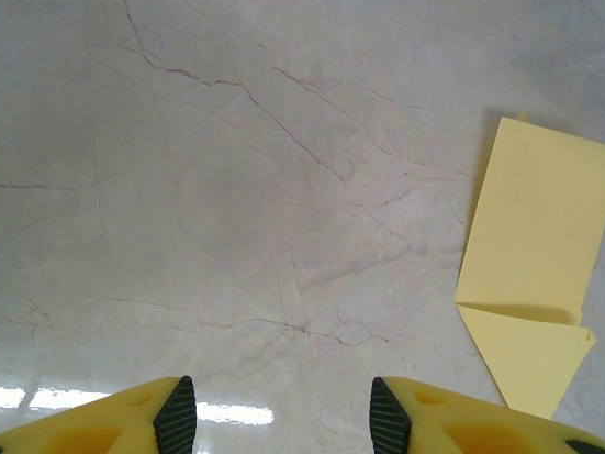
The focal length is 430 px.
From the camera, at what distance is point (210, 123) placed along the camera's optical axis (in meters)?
0.156

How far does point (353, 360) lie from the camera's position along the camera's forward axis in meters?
0.204

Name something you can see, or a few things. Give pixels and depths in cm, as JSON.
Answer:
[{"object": "paper", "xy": [537, 245], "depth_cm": 25.3}]

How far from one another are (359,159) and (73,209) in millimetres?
119

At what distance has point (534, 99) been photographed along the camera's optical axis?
261 mm

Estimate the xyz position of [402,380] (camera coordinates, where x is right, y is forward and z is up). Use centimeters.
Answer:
(2.0, 8.5, -3.0)

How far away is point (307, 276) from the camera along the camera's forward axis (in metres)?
0.185

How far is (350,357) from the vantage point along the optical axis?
0.665 feet

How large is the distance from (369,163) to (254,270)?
0.239 ft

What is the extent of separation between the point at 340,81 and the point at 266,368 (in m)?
0.125

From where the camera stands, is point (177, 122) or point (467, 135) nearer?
point (177, 122)

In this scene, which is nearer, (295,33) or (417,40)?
(295,33)

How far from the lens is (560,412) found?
12.36 inches

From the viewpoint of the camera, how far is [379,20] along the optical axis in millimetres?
194

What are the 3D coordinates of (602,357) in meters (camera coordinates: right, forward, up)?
(0.231, 0.340, -0.101)

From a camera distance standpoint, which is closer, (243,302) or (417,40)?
(243,302)

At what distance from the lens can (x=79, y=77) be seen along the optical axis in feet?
0.432

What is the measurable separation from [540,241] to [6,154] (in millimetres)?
262
